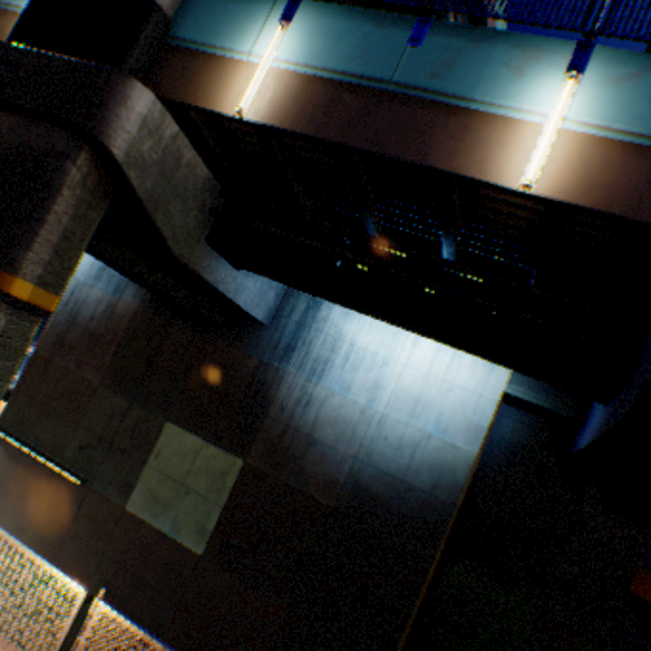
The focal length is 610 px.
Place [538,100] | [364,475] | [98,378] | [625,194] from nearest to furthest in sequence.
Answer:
[625,194]
[538,100]
[364,475]
[98,378]

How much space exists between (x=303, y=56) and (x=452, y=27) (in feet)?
8.40

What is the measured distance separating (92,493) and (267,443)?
6.15 m

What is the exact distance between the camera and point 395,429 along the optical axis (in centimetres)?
1753

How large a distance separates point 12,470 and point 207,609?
8529 mm

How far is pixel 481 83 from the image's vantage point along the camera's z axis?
977cm

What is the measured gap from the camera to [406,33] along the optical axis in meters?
10.4

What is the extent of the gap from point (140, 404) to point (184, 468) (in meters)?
2.67

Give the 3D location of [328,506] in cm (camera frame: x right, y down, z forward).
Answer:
(2, 513, 1743)

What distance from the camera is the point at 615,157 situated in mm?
8967

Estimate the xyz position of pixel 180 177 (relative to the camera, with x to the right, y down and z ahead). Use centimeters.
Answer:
(-311, -315, 1282)

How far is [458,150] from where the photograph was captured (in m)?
9.61

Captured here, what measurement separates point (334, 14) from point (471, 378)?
33.8 feet

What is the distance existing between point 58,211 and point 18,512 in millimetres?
13484

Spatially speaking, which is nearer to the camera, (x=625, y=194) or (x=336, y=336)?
(x=625, y=194)

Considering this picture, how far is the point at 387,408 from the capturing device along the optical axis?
58.2 ft

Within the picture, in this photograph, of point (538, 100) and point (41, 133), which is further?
point (41, 133)

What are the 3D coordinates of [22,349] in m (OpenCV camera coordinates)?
(-5.83, 0.46, 11.35)

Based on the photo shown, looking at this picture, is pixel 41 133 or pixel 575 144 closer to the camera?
pixel 575 144

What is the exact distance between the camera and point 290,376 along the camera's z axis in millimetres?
18746

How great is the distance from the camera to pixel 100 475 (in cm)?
1949

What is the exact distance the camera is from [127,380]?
20167 millimetres

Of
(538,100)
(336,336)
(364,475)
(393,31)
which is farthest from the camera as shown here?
(336,336)
